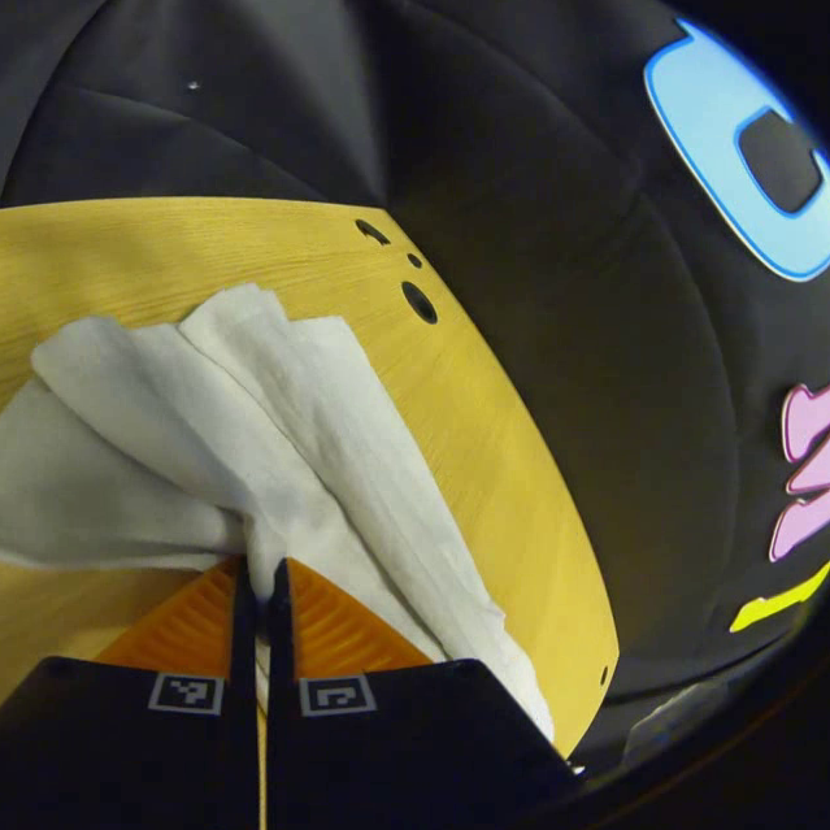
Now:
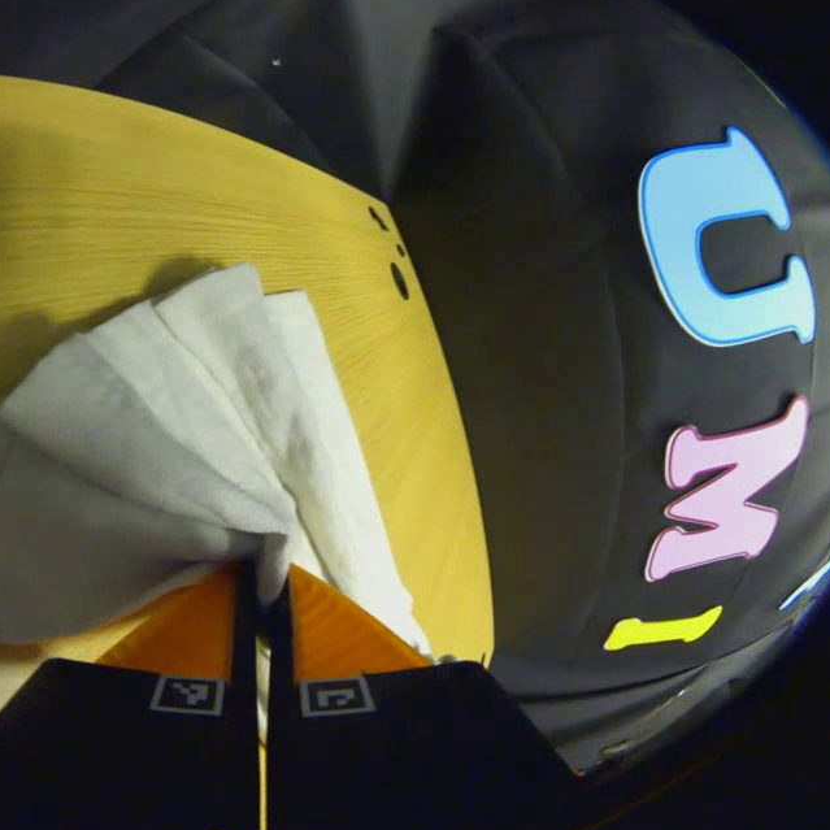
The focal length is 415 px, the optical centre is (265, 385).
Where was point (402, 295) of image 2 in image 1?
[426, 319]
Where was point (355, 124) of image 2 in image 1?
[311, 127]
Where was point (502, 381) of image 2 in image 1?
[580, 386]
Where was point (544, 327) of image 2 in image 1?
[612, 311]
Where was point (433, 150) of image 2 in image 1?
[409, 129]
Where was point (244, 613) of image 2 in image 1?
on the gripper
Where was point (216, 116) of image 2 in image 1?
[151, 165]
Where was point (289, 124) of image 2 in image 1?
[234, 149]
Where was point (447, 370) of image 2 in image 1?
[514, 388]
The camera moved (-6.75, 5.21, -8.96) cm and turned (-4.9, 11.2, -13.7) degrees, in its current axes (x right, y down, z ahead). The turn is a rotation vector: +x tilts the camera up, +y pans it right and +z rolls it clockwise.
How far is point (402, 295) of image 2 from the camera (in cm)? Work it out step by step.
Match in image 1: (426, 319)
Lens distortion: too large to triangulate
Estimated depth ≈ 48.5 cm
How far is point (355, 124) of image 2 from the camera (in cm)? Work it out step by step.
Match in image 1: (311, 127)
Lens distortion: too large to triangulate
Estimated depth ≈ 47.3 cm
